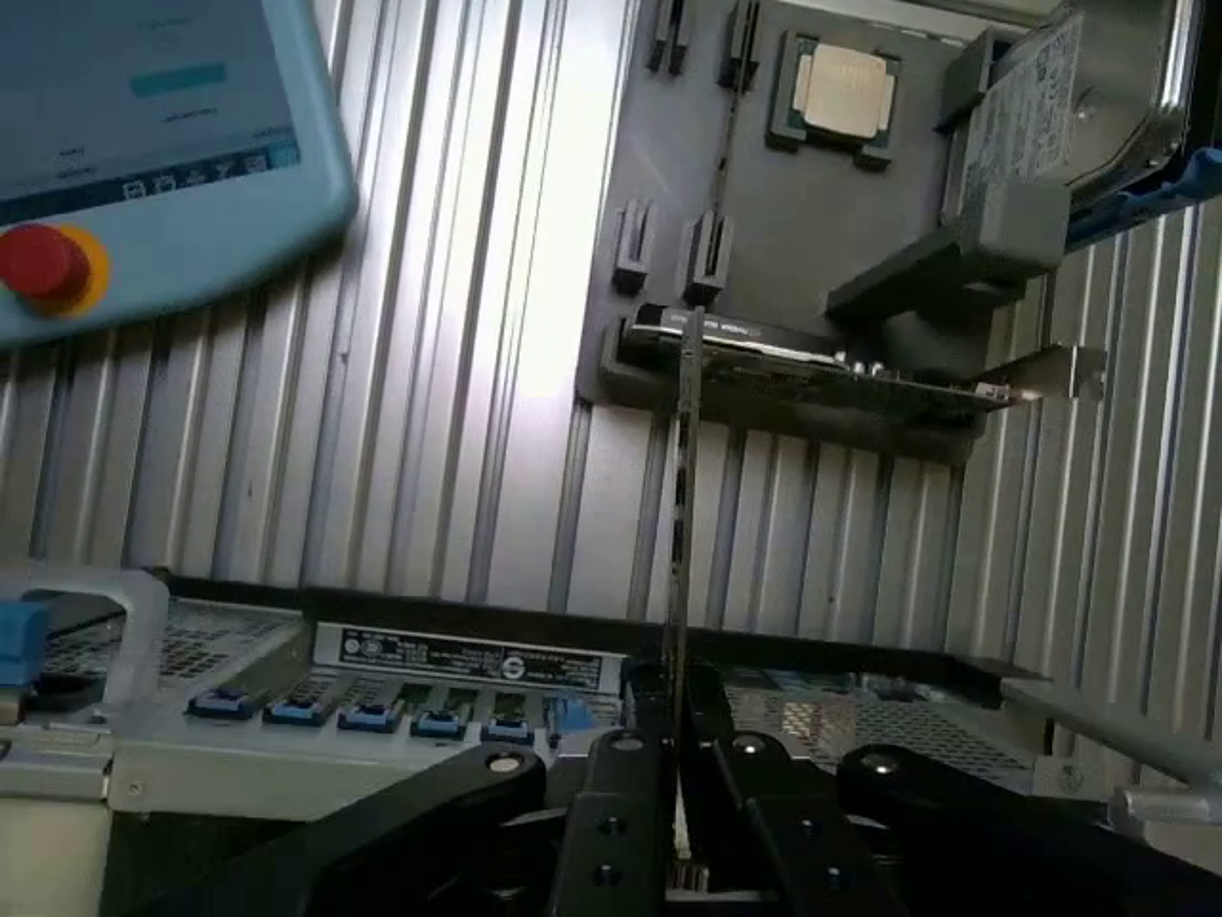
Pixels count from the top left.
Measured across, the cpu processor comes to 5.9 cm.
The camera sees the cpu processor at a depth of 36.2 cm.
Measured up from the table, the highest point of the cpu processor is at 2.2 cm.
